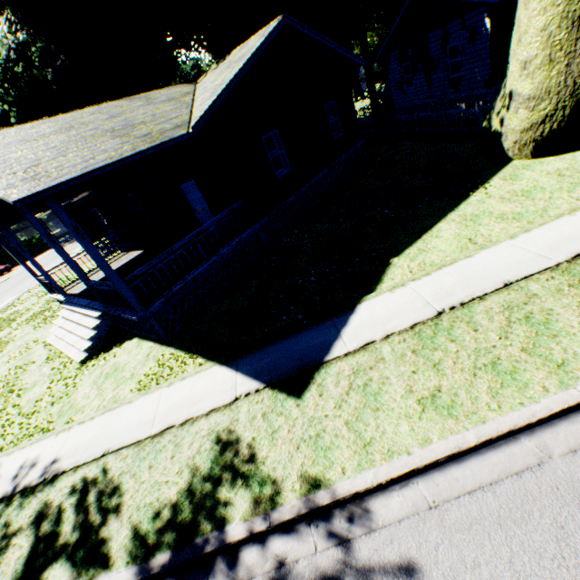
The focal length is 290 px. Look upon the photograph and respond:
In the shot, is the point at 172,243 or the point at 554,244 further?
the point at 172,243

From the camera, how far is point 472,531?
113 inches

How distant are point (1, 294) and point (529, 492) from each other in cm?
3946

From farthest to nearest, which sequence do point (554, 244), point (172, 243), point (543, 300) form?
point (172, 243) → point (554, 244) → point (543, 300)

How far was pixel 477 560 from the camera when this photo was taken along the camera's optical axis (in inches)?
106

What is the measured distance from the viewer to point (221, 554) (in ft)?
11.6

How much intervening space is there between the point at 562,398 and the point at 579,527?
4.29 ft

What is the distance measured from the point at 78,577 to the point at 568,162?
13.4 m

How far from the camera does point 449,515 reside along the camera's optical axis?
9.96ft

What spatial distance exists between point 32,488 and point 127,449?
78.4 inches

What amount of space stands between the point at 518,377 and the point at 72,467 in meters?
7.65

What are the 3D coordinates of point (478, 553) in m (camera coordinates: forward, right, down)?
(2.74, 1.78, 2.49)

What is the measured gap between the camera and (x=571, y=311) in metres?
4.26

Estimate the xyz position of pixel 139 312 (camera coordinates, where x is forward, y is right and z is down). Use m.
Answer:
(7.61, -3.96, 0.58)

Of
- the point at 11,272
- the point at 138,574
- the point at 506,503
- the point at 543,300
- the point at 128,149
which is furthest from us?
the point at 11,272

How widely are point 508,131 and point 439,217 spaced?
418 centimetres

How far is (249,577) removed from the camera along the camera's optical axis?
3.24m

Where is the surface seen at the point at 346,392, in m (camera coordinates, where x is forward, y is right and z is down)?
(4.56, 0.89, 1.62)

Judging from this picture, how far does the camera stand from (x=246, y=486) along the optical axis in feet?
13.0

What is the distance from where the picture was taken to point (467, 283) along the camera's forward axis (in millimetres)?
5539

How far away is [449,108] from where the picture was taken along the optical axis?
45.9 feet

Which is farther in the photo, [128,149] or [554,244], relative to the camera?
[128,149]
